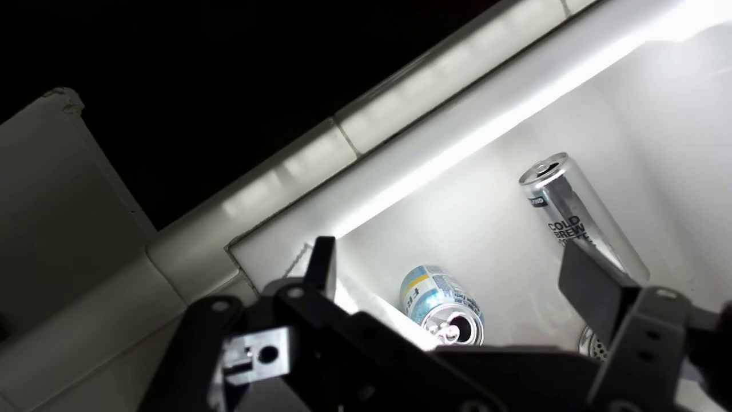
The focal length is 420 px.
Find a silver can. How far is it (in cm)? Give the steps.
Position in the image: (563, 196)
Edges: (559, 243), (607, 210)
Size in pixels = sqrt((607 - 559)^2 + (243 - 210)^2) = 58 px
True size ≈ 5.7 cm
Depth = focal length * true size / size in pixels = 420 * 5.7 / 58 = 41.3 cm
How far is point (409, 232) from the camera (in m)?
0.466
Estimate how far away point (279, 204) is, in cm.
27.4
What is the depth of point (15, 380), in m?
0.297
